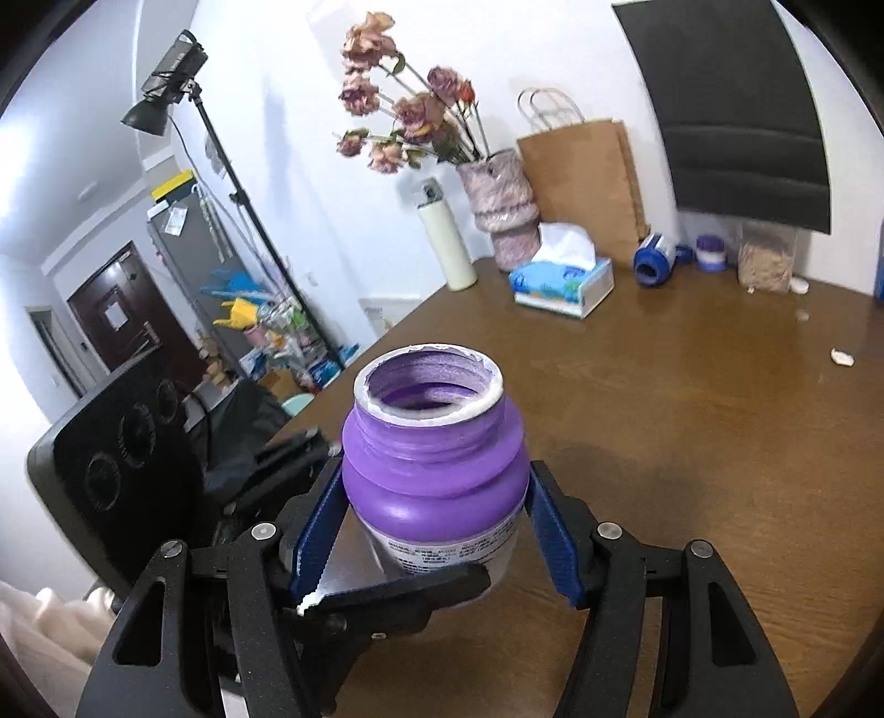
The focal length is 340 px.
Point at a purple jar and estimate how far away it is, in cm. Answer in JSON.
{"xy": [434, 447], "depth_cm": 8.3}
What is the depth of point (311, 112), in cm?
79.6
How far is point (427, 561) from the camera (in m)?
0.09
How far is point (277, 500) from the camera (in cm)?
13.9
